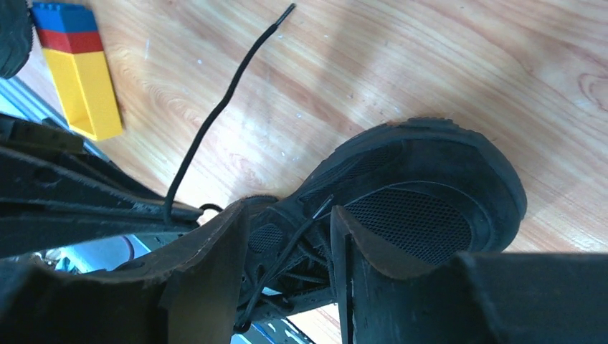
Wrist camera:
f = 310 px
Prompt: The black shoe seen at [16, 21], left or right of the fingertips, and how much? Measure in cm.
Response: left 27.8 centimetres

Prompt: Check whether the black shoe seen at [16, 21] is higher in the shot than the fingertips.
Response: yes

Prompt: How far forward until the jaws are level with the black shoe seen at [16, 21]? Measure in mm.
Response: roughly 225 millimetres

